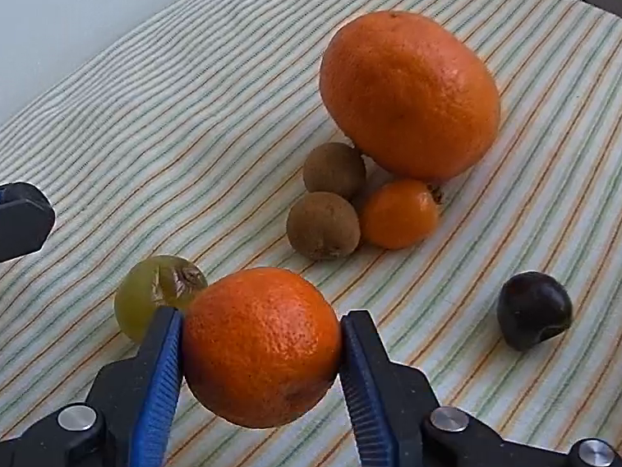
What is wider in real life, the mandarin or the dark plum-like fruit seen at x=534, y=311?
mandarin
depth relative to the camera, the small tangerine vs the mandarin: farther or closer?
farther
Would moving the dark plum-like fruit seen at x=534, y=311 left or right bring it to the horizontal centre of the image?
left
